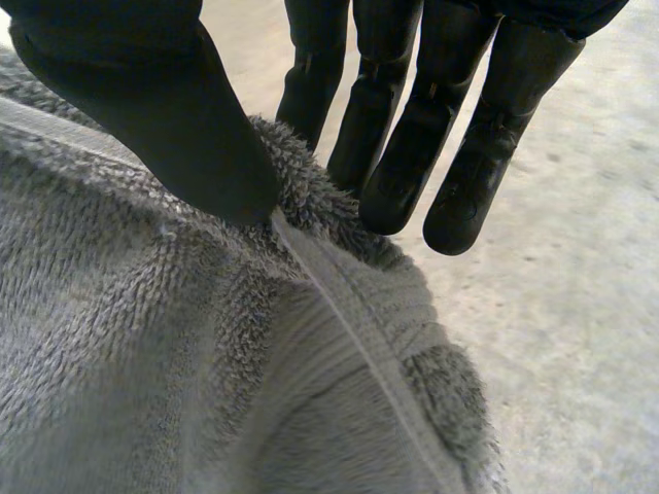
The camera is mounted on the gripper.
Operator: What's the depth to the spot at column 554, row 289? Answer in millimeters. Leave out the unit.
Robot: 351
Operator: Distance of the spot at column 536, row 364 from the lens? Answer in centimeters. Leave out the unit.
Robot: 35.0
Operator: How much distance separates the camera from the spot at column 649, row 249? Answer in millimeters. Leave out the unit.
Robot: 341
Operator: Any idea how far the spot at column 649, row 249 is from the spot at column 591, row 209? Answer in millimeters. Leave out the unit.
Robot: 56
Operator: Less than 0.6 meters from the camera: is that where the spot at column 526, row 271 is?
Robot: yes
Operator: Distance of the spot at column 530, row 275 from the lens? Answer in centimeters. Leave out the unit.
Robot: 35.5
